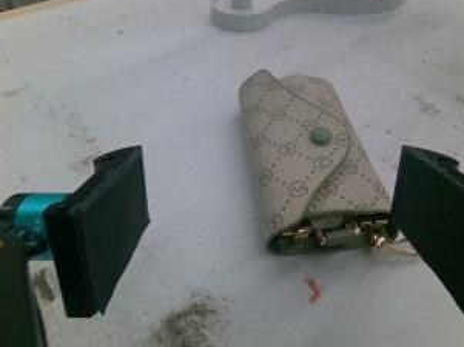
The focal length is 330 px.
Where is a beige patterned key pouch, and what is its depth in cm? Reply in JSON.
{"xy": [322, 196], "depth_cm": 14.4}
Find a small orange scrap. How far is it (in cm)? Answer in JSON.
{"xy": [316, 289], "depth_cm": 14.0}
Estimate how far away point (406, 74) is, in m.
0.261
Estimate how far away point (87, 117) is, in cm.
21.6
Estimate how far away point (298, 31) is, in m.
0.309
